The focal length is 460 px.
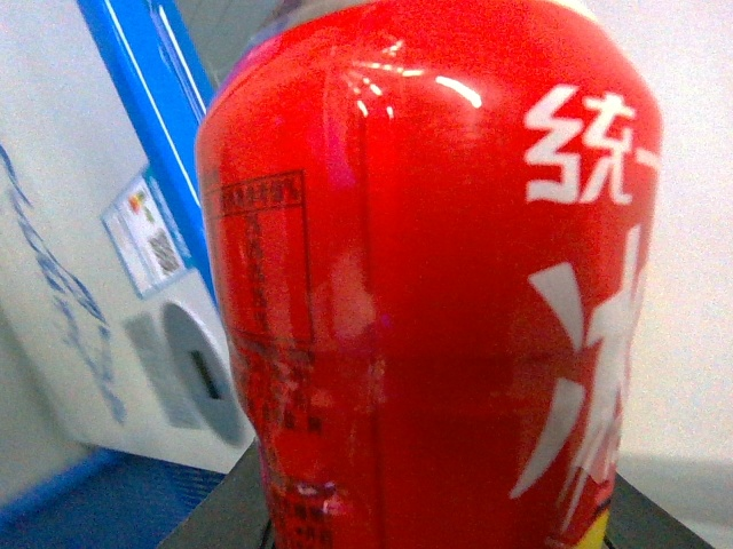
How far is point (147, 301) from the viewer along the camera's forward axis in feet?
0.948

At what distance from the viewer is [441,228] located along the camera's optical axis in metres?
0.060

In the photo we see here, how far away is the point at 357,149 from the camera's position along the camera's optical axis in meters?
0.060

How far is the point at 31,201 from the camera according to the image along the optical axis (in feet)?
1.191

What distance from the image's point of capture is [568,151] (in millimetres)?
64

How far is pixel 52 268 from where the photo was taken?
15.48 inches

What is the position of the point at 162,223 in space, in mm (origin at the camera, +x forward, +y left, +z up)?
(241, 109, 30)

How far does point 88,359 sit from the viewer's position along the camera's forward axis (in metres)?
0.430

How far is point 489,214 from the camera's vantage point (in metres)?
0.061

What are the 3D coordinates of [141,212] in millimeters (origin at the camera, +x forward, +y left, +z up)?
(251, 125, 38)

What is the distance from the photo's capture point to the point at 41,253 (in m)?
0.396

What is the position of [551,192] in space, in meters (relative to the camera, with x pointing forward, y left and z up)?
(0.063, -0.026, 0.012)
